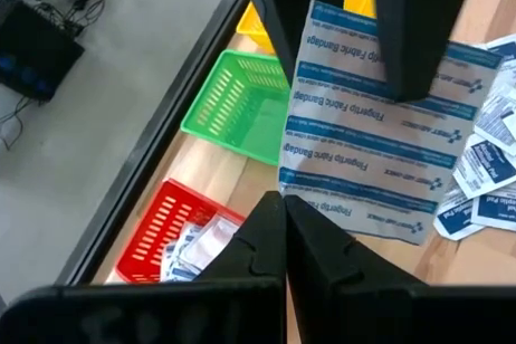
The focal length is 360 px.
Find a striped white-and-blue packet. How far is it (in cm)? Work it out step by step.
Position in the image: (371, 149)
Edges: (289, 103), (461, 153)
Apparent size = sqrt((461 - 289)^2 + (153 - 103)^2) = 179 px
Physical size ≈ 5.6 cm
Depth = focal length * physical size / apparent size = 360 * 5.6 / 179 = 11.3 cm
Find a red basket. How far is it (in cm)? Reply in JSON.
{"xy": [180, 206], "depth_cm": 41.4}
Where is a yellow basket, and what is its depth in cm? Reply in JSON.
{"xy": [359, 1], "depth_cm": 43.8}
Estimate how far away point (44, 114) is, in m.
2.48
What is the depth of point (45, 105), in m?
2.52
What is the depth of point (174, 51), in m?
2.07
